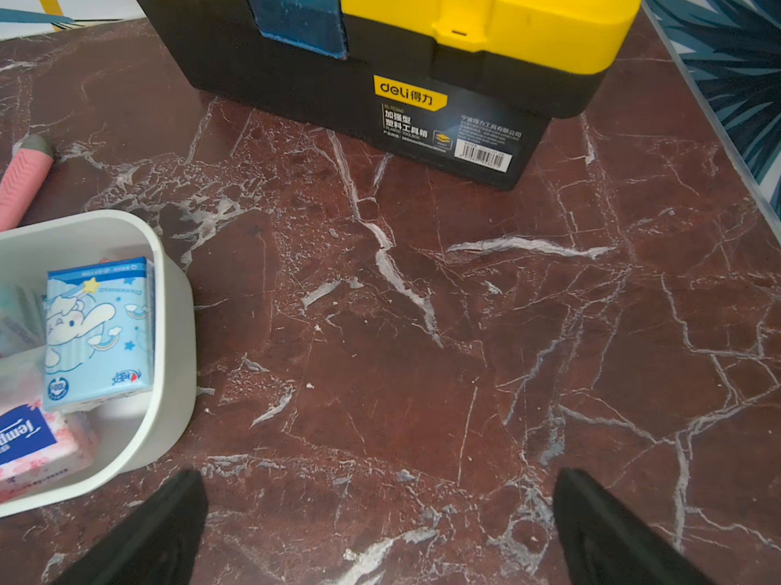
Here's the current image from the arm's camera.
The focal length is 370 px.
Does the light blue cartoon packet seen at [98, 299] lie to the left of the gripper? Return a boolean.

True

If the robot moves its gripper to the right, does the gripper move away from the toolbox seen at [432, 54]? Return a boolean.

False

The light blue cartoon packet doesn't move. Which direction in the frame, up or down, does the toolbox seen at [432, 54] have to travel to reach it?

down

